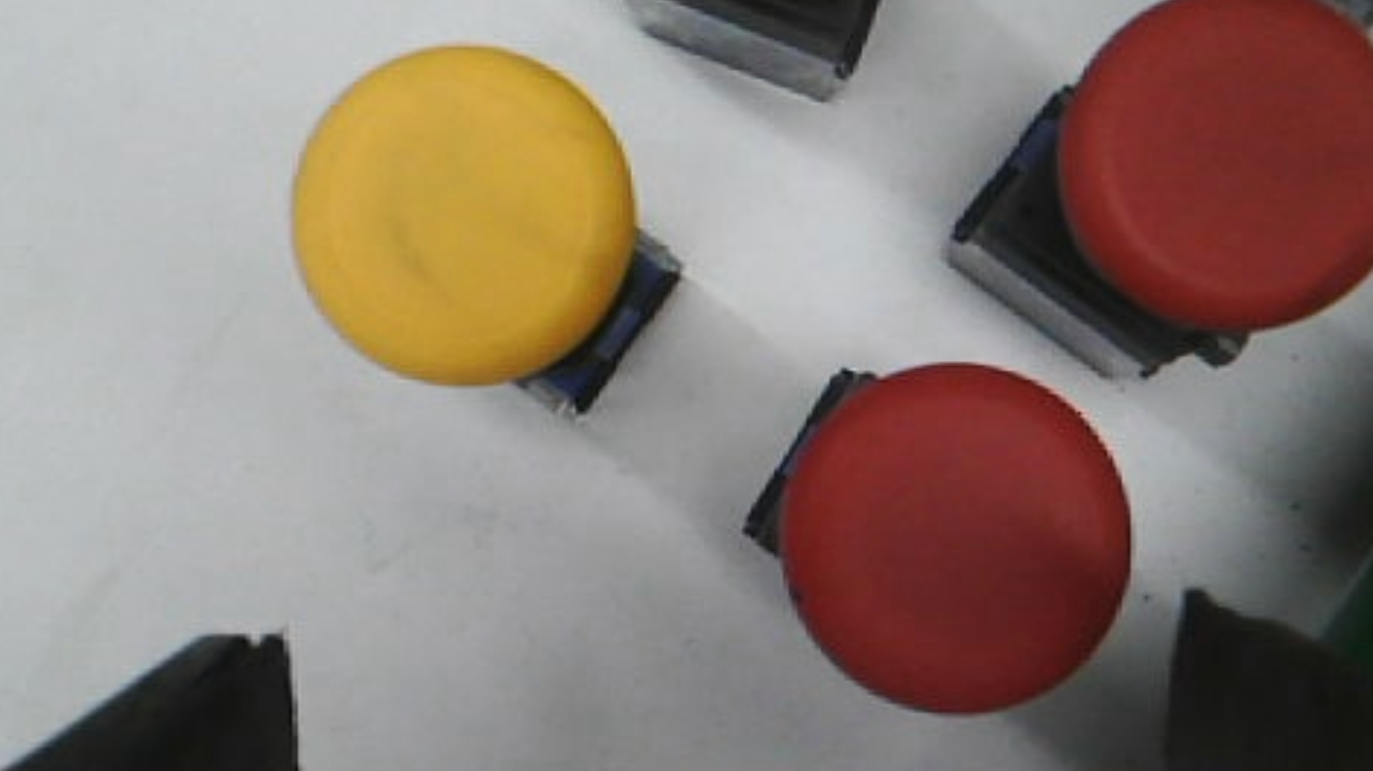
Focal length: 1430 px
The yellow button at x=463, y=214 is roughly 3.8 cm across.
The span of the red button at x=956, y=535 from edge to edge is 3.9 cm.
